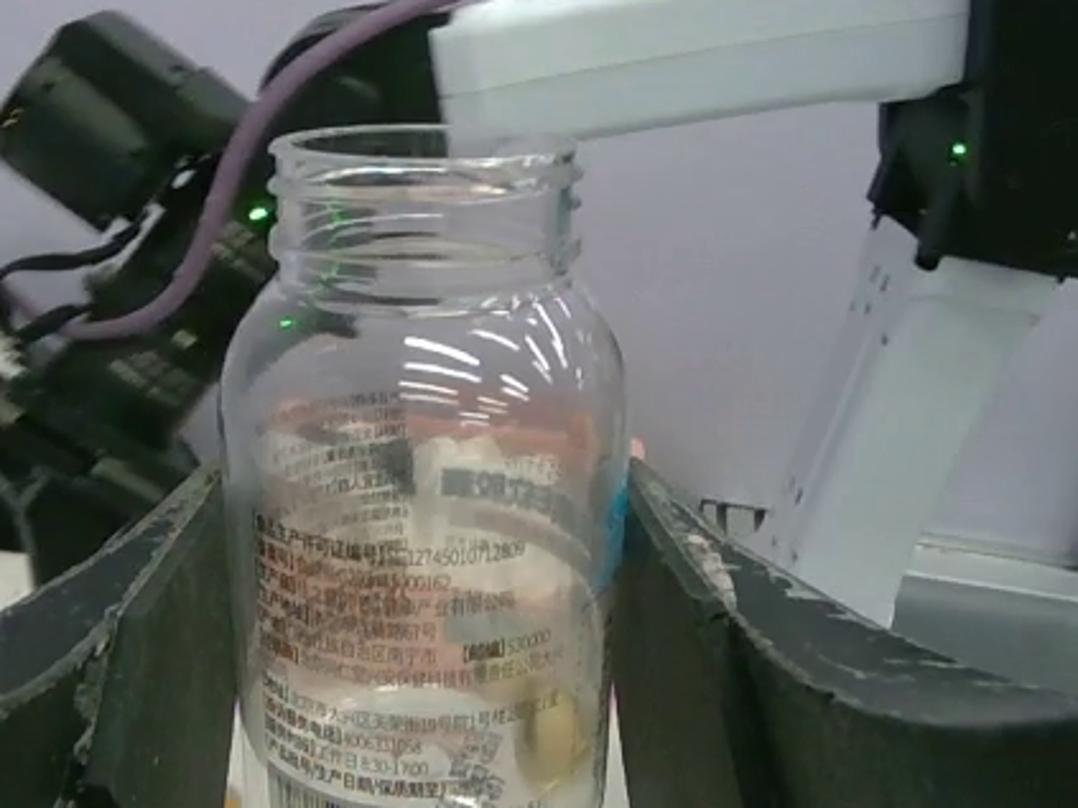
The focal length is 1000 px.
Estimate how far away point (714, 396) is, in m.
0.780
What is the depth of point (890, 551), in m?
0.426
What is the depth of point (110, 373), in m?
0.356
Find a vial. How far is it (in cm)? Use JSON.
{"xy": [424, 396], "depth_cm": 10.3}
